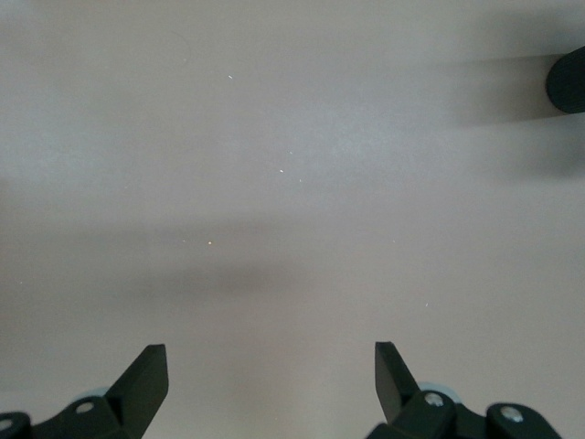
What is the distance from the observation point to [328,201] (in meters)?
0.598

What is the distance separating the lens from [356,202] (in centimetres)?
59.7

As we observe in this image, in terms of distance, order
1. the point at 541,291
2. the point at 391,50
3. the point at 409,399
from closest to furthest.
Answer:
the point at 409,399
the point at 391,50
the point at 541,291

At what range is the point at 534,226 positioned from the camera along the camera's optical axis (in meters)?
0.600

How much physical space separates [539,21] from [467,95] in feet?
0.508

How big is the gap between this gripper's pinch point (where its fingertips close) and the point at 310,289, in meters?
0.460

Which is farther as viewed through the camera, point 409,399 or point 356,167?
point 356,167

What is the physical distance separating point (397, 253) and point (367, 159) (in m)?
0.169

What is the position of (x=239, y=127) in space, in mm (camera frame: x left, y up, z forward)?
(90, 154, 583)

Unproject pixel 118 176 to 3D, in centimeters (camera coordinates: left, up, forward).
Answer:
(29.8, 7.6, 59.5)

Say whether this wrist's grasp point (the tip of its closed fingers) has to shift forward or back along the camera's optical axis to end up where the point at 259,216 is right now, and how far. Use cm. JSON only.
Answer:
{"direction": "forward", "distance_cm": 43.8}

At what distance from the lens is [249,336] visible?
0.630 metres

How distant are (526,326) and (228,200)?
1.866ft

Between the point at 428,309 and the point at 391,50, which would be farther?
the point at 428,309

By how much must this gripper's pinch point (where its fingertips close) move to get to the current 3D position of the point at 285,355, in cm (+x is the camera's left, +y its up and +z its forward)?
(0.6, -18.2, 47.1)

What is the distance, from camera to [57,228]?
60.7cm

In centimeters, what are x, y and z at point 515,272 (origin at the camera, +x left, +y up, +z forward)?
(-38.3, -8.9, 61.0)

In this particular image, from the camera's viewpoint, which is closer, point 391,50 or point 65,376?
point 391,50

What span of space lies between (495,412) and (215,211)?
54.5 cm

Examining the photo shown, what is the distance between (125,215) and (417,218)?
19.59 inches

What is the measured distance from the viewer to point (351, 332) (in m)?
0.628

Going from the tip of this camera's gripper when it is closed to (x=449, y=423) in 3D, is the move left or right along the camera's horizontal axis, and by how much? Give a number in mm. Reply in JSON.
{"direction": "right", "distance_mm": 53}

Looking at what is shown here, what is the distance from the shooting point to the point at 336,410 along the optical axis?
2.128 ft

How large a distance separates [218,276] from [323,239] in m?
0.194

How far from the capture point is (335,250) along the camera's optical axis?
60.9 cm

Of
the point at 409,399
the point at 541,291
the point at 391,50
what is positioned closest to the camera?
the point at 409,399

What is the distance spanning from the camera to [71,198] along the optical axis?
60.0 cm
